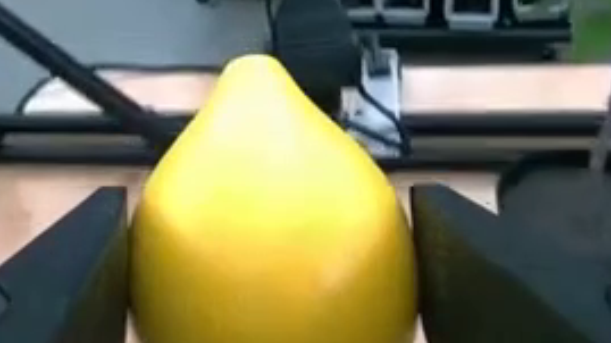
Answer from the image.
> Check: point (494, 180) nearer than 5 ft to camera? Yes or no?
Yes.
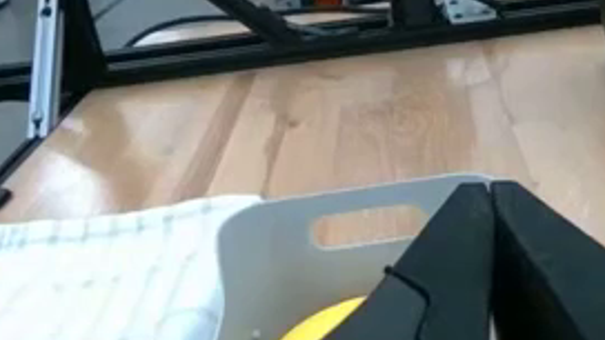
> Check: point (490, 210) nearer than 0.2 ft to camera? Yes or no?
No.
